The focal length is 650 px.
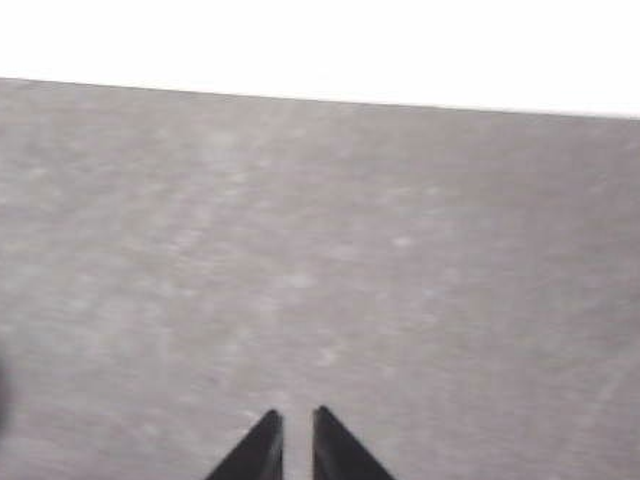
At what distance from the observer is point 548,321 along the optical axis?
1.339 feet

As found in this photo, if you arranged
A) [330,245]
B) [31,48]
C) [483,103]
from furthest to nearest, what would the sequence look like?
[31,48] → [483,103] → [330,245]

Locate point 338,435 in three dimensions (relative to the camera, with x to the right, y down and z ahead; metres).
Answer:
(0.003, 0.032, 0.106)

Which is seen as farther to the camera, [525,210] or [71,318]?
[525,210]

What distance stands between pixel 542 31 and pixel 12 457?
594 millimetres

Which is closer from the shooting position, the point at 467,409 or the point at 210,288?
the point at 467,409

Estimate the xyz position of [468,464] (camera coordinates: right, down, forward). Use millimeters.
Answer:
(72, 109, 314)

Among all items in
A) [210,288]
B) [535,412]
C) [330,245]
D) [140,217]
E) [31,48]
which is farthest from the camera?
[31,48]

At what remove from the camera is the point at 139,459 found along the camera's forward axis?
311 mm

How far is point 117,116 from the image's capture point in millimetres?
699

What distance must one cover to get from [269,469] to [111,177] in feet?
1.706

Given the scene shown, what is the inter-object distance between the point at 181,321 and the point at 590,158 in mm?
412

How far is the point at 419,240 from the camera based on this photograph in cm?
48.8

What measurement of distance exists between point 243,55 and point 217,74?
0.039m

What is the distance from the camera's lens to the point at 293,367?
369mm

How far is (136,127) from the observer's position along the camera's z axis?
2.202 feet

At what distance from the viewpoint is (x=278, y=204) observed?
536 millimetres

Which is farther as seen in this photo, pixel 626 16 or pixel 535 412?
pixel 626 16

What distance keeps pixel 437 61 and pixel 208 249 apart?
35.4 cm

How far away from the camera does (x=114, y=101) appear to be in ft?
2.419

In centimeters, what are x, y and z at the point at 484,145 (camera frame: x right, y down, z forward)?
(15.7, -9.0, 63.7)

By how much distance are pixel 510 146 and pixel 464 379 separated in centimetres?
33.3

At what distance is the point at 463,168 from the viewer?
594 mm
